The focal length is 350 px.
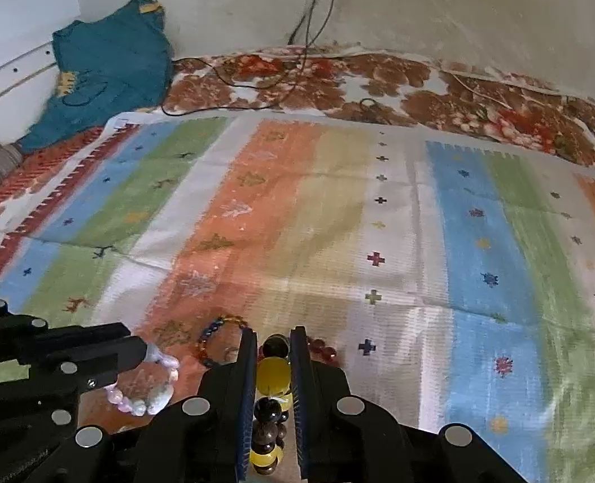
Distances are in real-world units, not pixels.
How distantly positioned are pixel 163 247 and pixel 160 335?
0.423 ft

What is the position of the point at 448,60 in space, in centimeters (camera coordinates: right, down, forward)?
(40.9, -48.7, 77.9)

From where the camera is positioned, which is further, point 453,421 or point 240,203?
point 240,203

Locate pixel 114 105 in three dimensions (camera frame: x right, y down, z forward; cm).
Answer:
(-45.5, -35.1, 74.2)

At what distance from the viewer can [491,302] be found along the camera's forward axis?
33.5cm

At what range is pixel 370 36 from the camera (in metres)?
0.807

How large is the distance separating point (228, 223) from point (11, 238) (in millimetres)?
394

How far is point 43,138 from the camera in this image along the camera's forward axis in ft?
2.247

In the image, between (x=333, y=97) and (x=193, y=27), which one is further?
(x=193, y=27)

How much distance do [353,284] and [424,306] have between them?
3.10 inches

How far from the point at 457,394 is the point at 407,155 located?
1.351ft

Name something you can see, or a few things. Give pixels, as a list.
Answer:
- pale bracelet (144,389)
- yellow-black bracelet (271,380)

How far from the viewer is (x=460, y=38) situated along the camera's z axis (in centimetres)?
72.9

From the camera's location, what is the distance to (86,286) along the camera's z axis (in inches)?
14.35

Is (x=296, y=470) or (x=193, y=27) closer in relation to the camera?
(x=296, y=470)

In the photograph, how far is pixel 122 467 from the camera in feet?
0.192

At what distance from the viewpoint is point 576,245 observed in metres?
0.401

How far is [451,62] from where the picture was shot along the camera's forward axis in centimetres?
77.2
